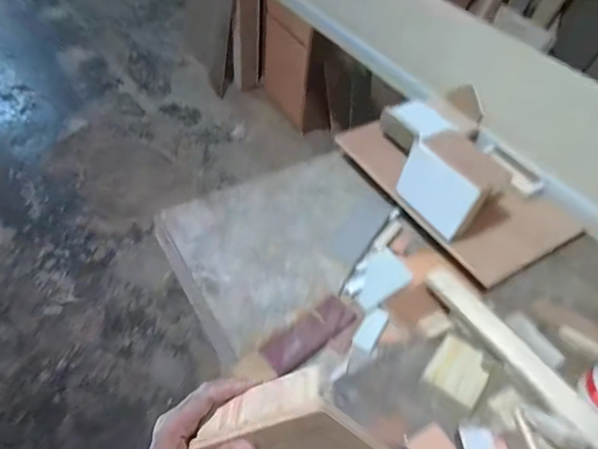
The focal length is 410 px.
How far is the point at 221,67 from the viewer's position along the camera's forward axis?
8.658 feet

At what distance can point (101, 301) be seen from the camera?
5.209ft

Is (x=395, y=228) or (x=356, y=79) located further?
(x=356, y=79)

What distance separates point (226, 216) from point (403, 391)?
0.432 meters

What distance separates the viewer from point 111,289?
1616 mm

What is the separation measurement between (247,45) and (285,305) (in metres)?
2.314

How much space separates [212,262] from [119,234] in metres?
1.278

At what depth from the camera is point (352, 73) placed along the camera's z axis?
209.6 cm

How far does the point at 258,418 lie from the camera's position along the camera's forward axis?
0.858 ft

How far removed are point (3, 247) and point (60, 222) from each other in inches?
9.92

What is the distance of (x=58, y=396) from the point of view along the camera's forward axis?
1.362 metres

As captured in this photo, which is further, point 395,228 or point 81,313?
point 81,313

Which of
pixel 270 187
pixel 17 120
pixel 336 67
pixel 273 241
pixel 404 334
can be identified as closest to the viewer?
pixel 404 334

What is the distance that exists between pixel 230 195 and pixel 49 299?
1249 millimetres

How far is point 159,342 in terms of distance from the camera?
1506 millimetres

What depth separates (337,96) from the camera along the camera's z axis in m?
2.190

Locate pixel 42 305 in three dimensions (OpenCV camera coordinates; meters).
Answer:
(-1.041, 0.328, 1.592)

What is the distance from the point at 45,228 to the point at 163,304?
0.745 m

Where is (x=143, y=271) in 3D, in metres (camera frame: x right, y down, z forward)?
(-0.635, 0.193, 1.634)

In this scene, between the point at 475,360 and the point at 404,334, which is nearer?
the point at 475,360

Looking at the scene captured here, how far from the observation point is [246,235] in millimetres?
750

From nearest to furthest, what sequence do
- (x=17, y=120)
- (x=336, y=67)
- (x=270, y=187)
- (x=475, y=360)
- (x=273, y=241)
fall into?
(x=475, y=360) → (x=273, y=241) → (x=270, y=187) → (x=336, y=67) → (x=17, y=120)

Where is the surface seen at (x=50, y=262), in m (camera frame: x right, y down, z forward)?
(-1.076, 0.165, 1.711)
